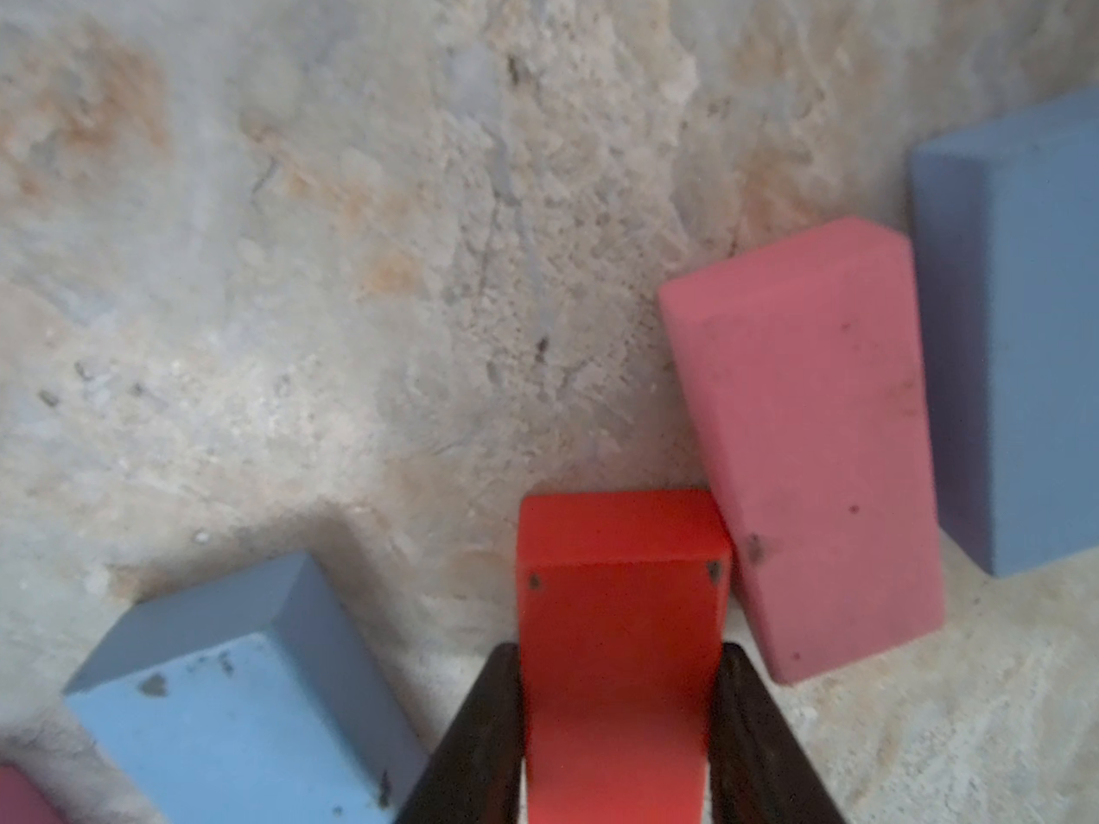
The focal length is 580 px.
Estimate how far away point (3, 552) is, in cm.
8.1
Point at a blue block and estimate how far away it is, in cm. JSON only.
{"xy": [1060, 199], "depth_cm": 6.8}
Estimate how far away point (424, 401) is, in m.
0.082
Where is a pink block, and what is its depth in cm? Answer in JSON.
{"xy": [841, 592], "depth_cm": 8.5}
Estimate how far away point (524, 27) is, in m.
0.067
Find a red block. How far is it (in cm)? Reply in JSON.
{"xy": [622, 559], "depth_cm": 7.6}
